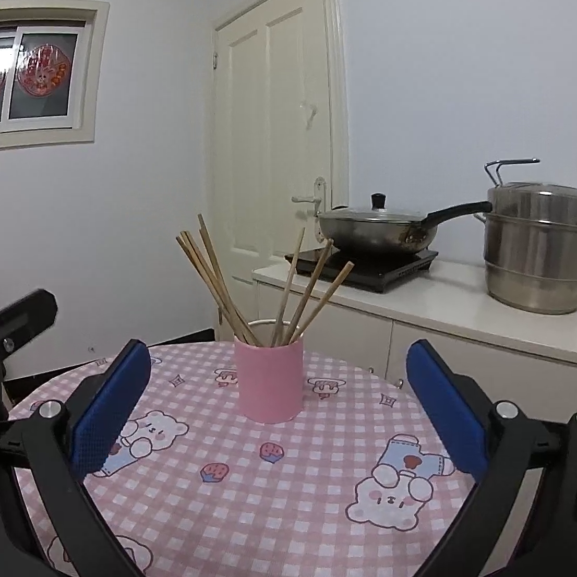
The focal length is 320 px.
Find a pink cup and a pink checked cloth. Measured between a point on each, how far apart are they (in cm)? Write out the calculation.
Pink cup: pixel (269, 375), depth ≈ 33.6 cm
Pink checked cloth: pixel (347, 493), depth ≈ 23.5 cm
Difference across the image ≈ 11.7 cm
Depth difference = 33.6 − 23.5 = 10.1 cm
Straight-line distance = √(difference across the image² + depth difference²) = √(11.7² + 10.1²) = 15.5 cm
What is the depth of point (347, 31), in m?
1.024
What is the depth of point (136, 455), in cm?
27.5
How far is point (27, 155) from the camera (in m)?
1.165
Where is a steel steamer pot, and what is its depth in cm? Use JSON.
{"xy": [544, 233], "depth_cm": 42.7}
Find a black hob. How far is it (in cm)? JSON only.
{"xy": [373, 274], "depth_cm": 63.9}
